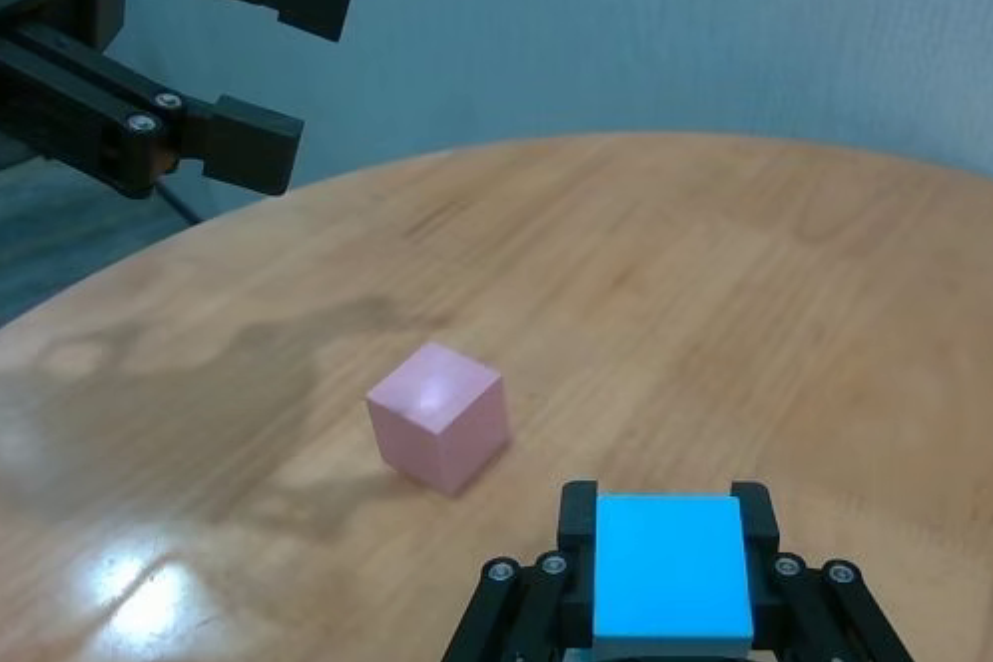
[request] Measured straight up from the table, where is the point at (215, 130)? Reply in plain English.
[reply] Its height is 5 inches.
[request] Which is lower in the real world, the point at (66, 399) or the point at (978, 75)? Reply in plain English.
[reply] The point at (66, 399) is lower.
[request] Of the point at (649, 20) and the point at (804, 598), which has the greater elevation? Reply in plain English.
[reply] It's the point at (804, 598).
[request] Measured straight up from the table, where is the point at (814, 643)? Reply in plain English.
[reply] Its height is 3 inches.
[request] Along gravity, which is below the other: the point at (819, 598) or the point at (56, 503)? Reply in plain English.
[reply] It's the point at (56, 503).
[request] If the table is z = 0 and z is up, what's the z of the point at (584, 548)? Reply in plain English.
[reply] It's 3 inches up.
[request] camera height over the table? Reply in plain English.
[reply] It's 8 inches up.
